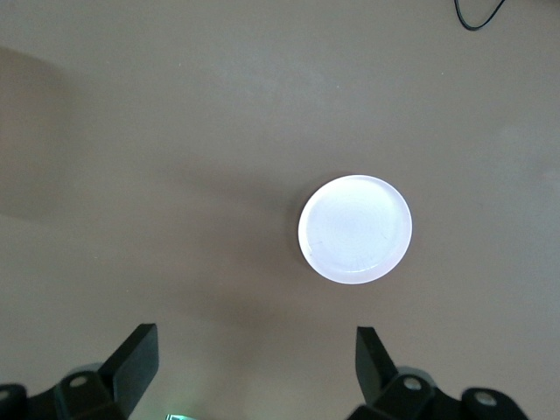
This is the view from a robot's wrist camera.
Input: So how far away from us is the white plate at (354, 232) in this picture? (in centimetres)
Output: 56.4
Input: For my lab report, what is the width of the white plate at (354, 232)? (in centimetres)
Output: 18.5
